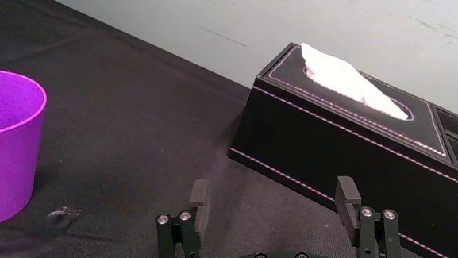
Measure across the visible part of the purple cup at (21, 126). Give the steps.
Actual span ≈ 8.8 cm
Edges: (21, 75), (21, 209)
Apparent span = 209 - 75 = 134 px
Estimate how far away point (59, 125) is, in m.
0.281
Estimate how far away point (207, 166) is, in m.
0.295
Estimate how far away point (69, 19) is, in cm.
45.7
